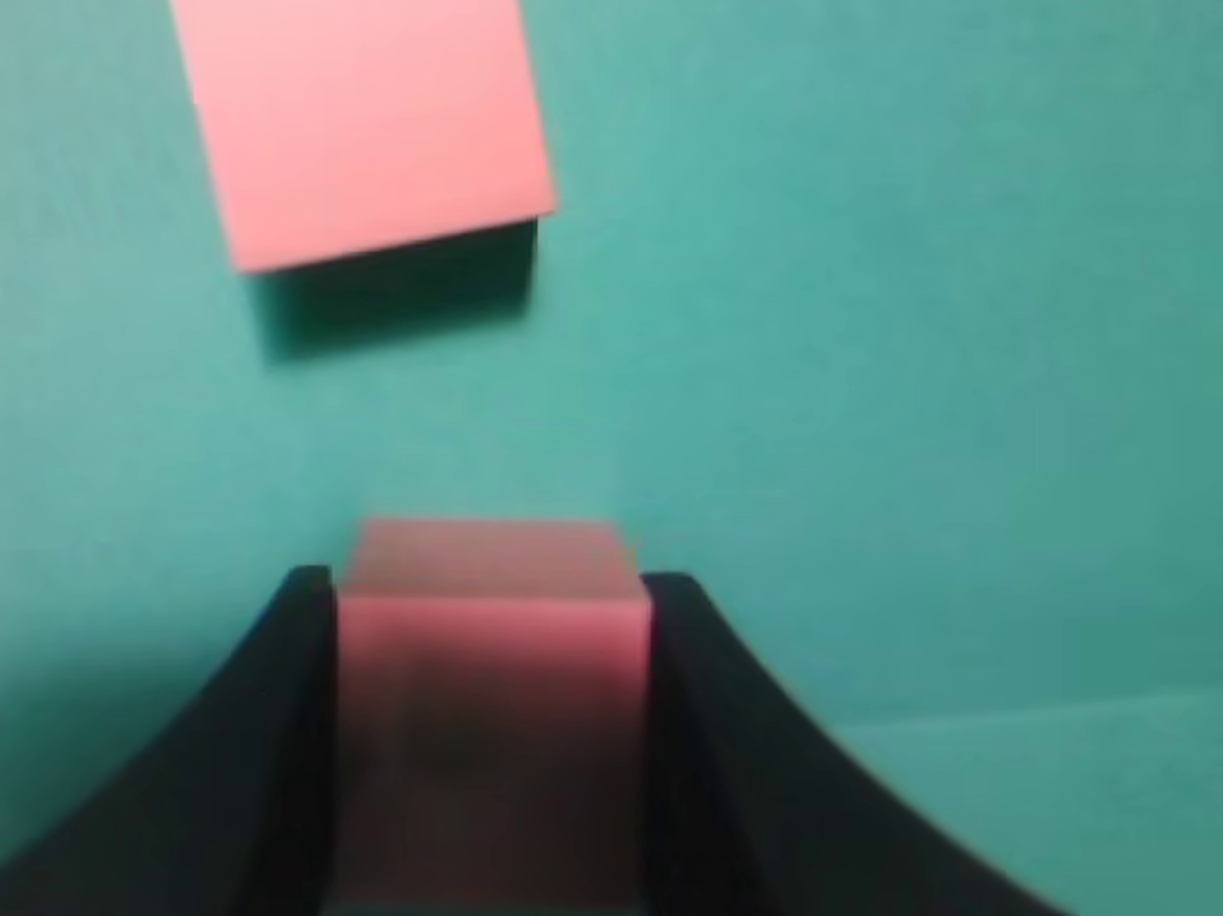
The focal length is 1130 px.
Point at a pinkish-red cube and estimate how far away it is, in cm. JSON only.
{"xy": [490, 709], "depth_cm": 10.5}
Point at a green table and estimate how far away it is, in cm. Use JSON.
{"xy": [903, 268], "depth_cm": 13.0}
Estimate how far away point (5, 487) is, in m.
0.131
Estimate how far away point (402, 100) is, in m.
0.101
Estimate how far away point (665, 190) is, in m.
0.129
